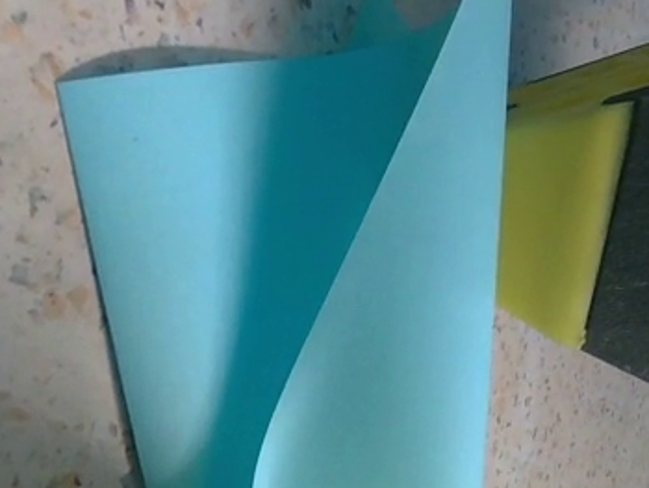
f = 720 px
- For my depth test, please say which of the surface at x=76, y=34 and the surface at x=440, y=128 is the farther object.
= surface at x=440, y=128
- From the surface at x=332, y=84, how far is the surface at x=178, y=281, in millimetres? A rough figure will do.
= 37
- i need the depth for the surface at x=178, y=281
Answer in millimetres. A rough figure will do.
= 87
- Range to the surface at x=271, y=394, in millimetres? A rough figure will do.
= 94
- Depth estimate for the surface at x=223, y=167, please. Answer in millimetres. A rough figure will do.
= 92
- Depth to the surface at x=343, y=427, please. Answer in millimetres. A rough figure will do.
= 99
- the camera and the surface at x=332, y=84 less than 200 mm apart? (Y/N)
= Y
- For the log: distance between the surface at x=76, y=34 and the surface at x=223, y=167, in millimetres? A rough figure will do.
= 24
